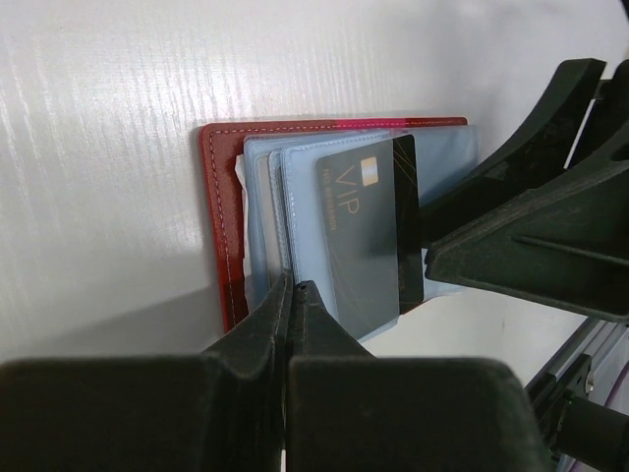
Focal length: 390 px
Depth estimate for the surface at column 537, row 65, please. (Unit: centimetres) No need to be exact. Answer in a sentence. The range from the camera to the surface at column 537, row 65 is 29 cm.
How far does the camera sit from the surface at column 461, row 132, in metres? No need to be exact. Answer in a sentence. Measured from the camera, the surface at column 461, row 132 is 0.20 m away.
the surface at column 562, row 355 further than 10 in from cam Yes
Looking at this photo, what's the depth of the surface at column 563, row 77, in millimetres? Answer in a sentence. The estimated depth of the surface at column 563, row 77 from the camera is 183 mm.
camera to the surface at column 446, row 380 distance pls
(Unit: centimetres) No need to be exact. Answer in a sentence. From the lens, the surface at column 446, row 380 is about 3 cm away.
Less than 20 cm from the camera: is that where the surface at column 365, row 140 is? Yes
